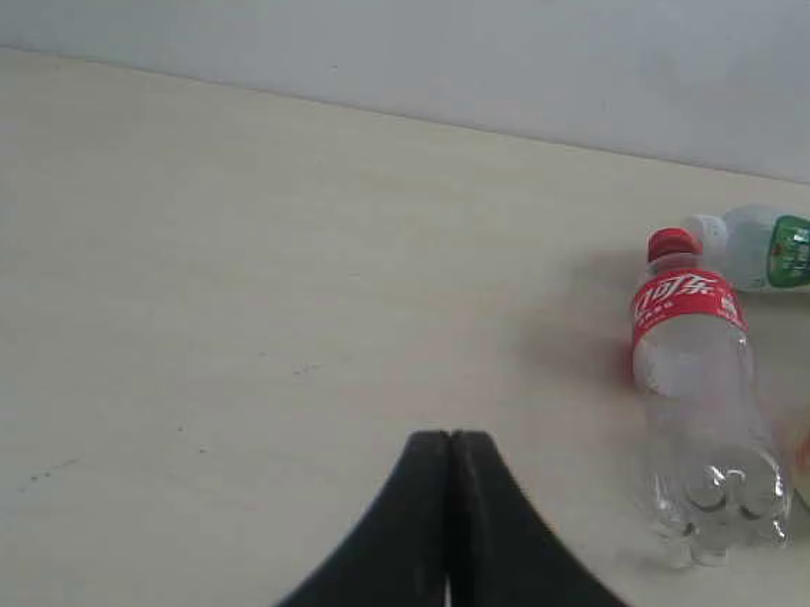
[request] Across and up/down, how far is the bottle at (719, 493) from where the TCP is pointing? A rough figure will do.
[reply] Shift it 12 centimetres to the right and 13 centimetres down.
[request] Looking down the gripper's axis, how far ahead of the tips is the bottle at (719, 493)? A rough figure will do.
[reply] About 17 centimetres, forward only.
